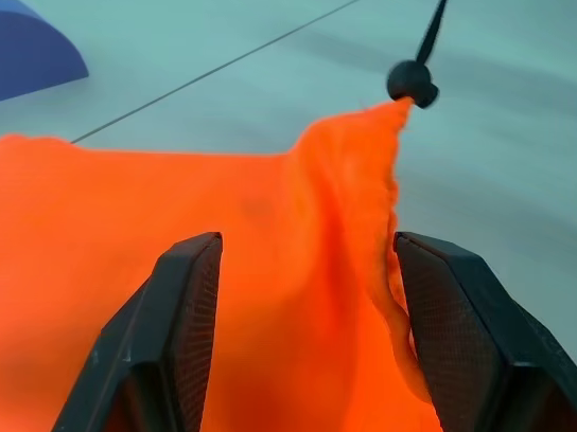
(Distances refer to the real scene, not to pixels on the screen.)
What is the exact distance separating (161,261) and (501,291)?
6.0 cm

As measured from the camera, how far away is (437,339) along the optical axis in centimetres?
7.9

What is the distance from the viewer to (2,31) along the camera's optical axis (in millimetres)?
241

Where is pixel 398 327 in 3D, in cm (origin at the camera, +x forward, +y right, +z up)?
(9.3, 2.4, -2.5)

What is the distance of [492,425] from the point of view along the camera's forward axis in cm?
6.5

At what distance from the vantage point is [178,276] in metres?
0.073

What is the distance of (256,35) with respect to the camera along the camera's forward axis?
0.354 metres

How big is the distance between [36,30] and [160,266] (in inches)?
9.88

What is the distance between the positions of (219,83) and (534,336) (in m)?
0.271

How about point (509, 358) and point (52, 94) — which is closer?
point (509, 358)

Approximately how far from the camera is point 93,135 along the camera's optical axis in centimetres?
23.9

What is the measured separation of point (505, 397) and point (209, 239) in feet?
0.200

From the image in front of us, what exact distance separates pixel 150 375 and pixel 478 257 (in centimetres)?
6.1

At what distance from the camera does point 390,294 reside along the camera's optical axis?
9.7cm

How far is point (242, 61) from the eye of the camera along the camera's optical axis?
31.8cm

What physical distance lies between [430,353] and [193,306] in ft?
0.152

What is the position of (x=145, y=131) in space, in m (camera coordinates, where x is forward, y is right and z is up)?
(0.248, -0.086, 0.051)

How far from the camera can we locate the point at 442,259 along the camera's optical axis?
7.9 cm

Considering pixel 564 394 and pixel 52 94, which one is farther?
pixel 52 94

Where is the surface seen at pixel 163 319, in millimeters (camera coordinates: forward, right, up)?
(64, -20, -16)
